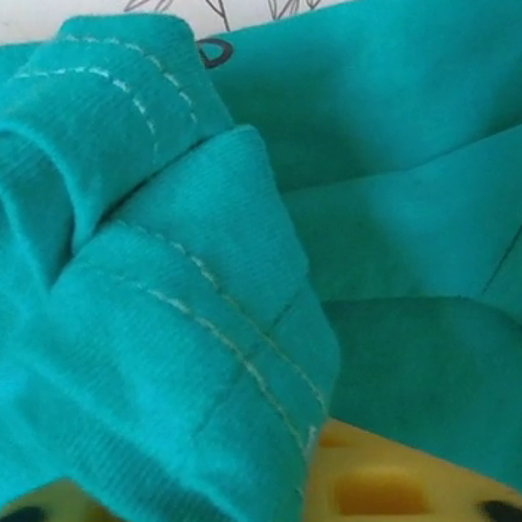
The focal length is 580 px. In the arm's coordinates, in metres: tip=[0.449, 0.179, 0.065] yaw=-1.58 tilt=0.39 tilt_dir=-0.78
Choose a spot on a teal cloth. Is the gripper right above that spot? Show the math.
Teal cloth: at (55, 266)
Where the gripper would land: (200, 339)
Error right in the picture ≈ -0.028 m
Error up in the picture ≈ 0.036 m
Picture right, in the arm's axes = (cos(yaw), sin(yaw)) = (cos(-1.58), sin(-1.58)) = (-0.009, -1.000)
Picture up, in the arm's axes = (-sin(yaw), cos(yaw)) = (1.000, -0.009)
Move = error right × picture right + error up × picture up = -0.028 × (-0.009, -1.000) + 0.036 × (1.000, -0.009) = (0.036, 0.028) m
Goal = tip + move = (0.449, 0.179) + (0.036, 0.028) = (0.485, 0.207) m
Distance to move = √(0.036² + 0.028²) = 0.046 m
Lined up (within 0.02 m)? 0.046 ≥ 0.02, so no
